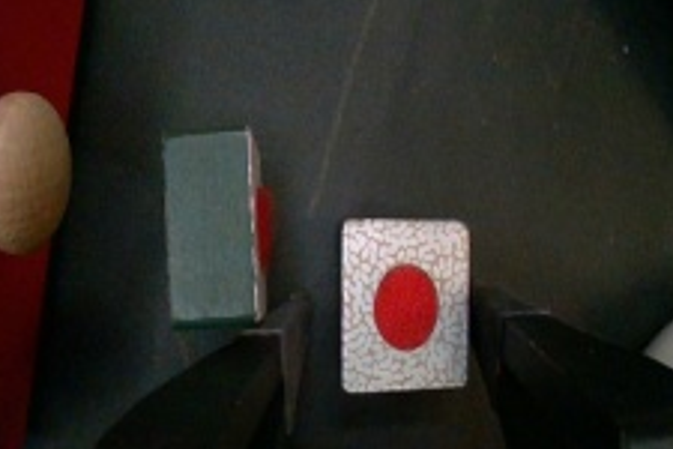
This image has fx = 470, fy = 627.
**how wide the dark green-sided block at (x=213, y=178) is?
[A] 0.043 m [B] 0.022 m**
B

